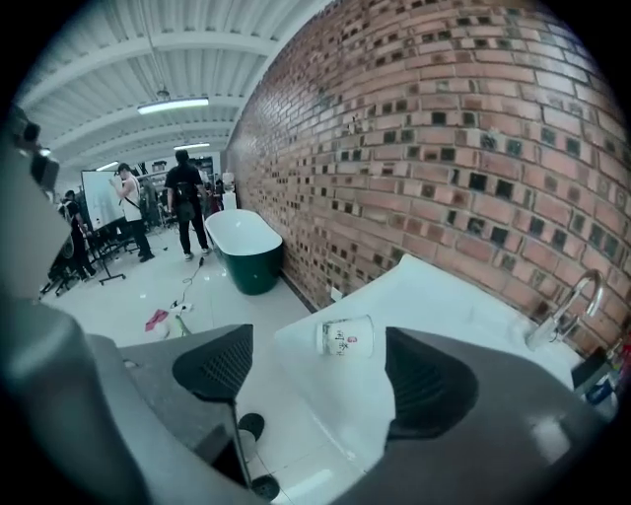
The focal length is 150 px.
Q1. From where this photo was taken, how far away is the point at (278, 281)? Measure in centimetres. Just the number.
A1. 161.5

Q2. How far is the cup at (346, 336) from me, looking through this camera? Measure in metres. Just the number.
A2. 0.223

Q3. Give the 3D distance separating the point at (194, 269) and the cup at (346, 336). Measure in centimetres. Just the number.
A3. 214.9

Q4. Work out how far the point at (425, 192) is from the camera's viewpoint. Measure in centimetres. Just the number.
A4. 39.7

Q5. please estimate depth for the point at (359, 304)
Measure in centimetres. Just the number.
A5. 32.6

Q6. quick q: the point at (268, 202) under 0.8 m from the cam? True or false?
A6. false

